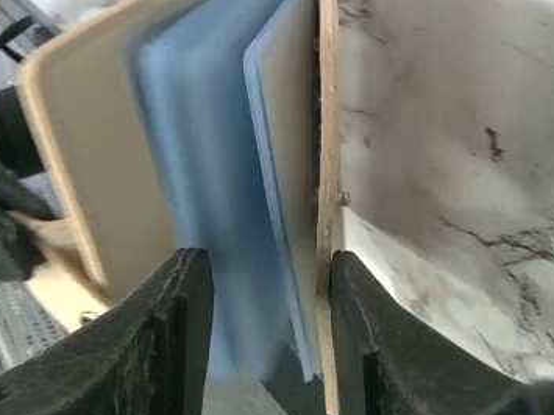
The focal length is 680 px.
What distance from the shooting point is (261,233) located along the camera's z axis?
0.150 meters

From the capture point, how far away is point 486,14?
0.508ft

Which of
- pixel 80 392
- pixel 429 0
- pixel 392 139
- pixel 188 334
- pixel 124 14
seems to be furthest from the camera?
pixel 392 139

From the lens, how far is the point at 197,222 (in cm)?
14.5

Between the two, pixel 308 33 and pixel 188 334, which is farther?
pixel 308 33

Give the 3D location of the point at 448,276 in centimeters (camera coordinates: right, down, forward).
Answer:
(5.2, 2.1, 20.5)

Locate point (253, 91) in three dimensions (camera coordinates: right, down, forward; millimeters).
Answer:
(-4, -23, 132)

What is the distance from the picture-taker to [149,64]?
12.9 cm

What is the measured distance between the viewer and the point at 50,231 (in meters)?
0.156

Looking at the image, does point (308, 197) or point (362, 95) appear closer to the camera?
point (308, 197)

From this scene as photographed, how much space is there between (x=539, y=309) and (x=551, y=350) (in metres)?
0.012

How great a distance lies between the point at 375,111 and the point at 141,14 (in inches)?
3.47

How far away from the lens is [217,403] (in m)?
0.488

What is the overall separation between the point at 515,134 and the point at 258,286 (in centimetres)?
7.1

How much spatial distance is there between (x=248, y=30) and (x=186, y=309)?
58 millimetres

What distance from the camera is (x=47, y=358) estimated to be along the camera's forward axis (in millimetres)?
88

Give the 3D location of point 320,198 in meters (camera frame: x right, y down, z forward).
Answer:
(0.010, -0.002, 0.148)

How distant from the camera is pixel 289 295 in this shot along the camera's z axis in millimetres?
157

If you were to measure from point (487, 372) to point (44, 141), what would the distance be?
0.306 feet

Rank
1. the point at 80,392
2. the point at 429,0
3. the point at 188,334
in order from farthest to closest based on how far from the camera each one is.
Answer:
the point at 429,0, the point at 188,334, the point at 80,392

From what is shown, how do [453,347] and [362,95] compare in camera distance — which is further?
[362,95]

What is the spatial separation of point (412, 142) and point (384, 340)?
0.113m

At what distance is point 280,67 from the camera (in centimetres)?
13.6
